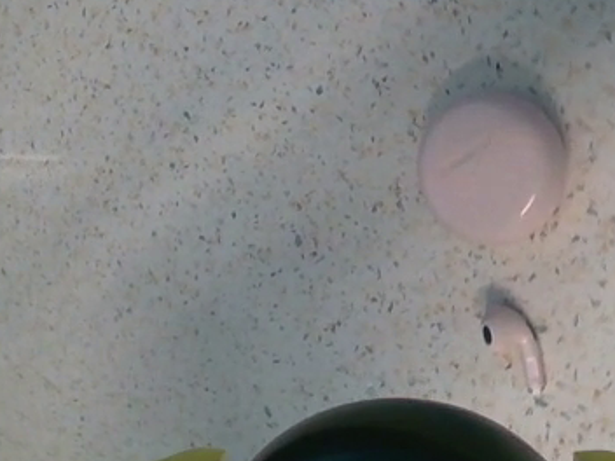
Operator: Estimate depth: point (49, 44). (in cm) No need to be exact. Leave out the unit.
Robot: 39
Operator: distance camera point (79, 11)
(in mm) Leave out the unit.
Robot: 368
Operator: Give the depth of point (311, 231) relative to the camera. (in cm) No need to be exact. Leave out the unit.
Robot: 29
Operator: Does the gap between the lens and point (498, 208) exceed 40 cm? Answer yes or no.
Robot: No.
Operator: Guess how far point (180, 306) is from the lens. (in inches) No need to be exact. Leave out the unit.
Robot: 14
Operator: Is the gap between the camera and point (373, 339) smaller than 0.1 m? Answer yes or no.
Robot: No.
